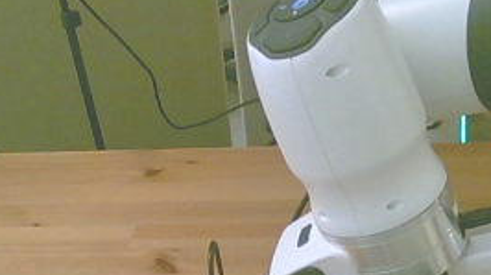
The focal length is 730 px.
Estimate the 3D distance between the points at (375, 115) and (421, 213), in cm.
7.0
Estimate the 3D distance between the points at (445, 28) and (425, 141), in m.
0.068
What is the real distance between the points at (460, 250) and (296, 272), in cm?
10.3
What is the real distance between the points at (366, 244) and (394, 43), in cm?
11.6
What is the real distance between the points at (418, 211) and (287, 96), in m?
0.101
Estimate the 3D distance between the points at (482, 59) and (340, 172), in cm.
11.0
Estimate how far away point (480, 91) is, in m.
0.437
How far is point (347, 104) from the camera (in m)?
0.378
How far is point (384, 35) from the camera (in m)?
0.387
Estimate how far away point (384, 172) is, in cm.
40.1
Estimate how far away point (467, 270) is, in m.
0.455
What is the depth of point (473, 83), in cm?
43.5
